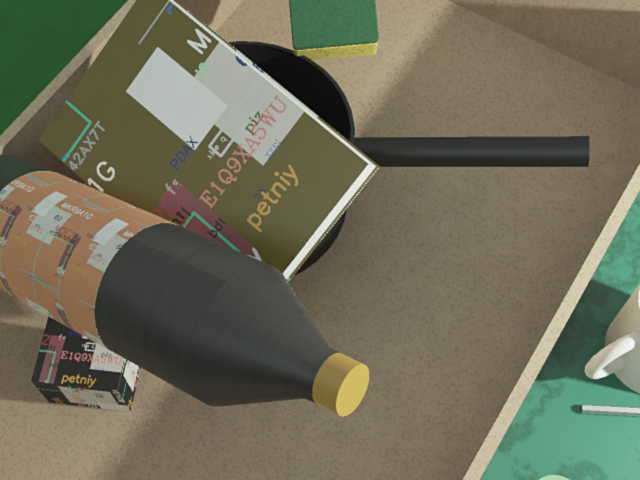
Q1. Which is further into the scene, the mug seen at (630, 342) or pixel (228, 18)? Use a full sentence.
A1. Of the mug seen at (630, 342) and pixel (228, 18), the one sitting further away is pixel (228, 18).

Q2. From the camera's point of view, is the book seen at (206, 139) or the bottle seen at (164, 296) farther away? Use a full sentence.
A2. Of the bottle seen at (164, 296) and the book seen at (206, 139), the more distant from the viewpoint is the book.

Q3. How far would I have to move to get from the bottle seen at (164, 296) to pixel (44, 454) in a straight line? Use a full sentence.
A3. A string stretched from the bottle seen at (164, 296) to pixel (44, 454) would measure 9.0 in.

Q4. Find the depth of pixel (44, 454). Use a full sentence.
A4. Pixel (44, 454) is at a depth of 26.7 in.

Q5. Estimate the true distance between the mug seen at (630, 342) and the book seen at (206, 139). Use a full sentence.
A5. The mug seen at (630, 342) and the book seen at (206, 139) sit about 12.5 in from each other.

